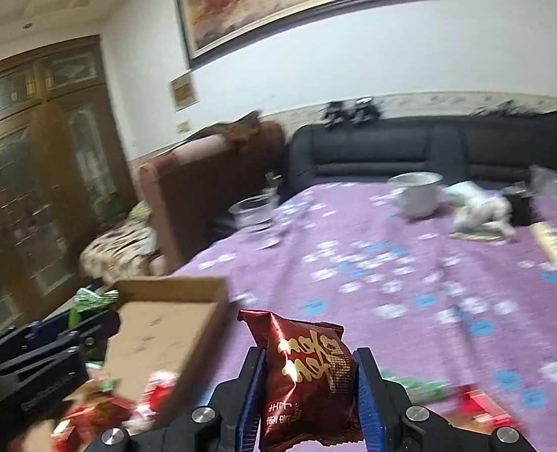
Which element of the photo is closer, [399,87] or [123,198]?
[399,87]

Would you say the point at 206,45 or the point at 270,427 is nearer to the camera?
the point at 270,427

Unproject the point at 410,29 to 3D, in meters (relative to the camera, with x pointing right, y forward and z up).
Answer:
(0.664, 1.335, 1.106)

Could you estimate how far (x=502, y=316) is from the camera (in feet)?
0.798

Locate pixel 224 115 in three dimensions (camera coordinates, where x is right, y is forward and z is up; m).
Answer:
(-0.423, 2.291, 0.871)

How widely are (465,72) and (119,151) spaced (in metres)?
3.299

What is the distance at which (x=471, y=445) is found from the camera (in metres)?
0.052

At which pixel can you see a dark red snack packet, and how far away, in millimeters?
[307, 385], 87 millimeters

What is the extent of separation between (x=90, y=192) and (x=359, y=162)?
9.050 ft

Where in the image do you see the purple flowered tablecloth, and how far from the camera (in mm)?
[475,332], 238 mm

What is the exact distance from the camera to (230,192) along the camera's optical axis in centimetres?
164.1

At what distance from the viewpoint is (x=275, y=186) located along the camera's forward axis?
5.612 ft

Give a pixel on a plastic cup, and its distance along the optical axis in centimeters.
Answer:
[254,213], 51.5 centimeters

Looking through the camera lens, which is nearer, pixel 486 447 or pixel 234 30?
pixel 486 447

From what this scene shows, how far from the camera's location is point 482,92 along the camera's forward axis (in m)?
1.248

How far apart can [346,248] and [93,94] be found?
353.5 centimetres

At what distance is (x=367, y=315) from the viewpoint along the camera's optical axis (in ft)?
1.001

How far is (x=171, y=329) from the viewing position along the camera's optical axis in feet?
1.163

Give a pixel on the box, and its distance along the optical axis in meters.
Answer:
[162,326], 0.360 meters

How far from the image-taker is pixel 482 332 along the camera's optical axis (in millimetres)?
235

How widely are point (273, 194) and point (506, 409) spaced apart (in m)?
1.556
